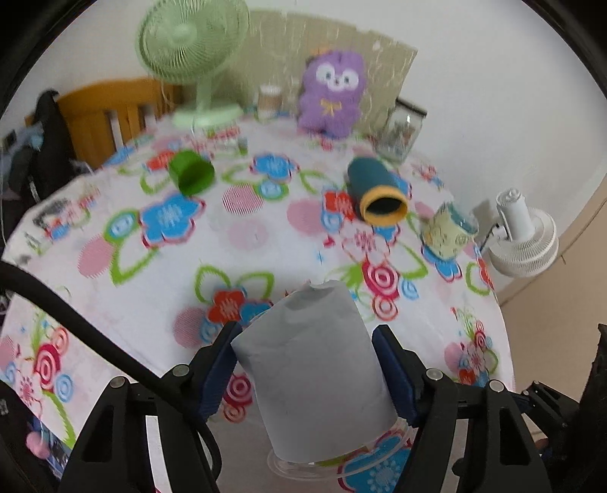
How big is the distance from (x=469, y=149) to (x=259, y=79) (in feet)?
2.056

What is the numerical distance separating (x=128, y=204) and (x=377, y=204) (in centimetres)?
35.5

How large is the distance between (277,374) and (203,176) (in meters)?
0.282

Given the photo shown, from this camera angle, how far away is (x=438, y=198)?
0.419m

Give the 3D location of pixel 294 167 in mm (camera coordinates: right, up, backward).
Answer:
(-18, 156, -351)

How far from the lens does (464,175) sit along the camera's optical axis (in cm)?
58.6

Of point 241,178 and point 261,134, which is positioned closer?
point 241,178

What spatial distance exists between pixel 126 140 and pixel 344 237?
0.768 m

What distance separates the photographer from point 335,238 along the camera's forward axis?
27.5 cm

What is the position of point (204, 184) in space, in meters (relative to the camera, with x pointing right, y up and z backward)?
(-0.136, 0.107, -0.279)

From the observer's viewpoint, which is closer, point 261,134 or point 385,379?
point 385,379

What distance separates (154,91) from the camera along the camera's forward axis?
0.392 metres

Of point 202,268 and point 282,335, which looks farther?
point 202,268

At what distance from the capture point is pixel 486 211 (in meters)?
0.669

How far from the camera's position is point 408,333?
22.0 centimetres

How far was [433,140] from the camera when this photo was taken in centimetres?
52.4

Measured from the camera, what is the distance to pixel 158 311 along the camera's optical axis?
17.9 centimetres
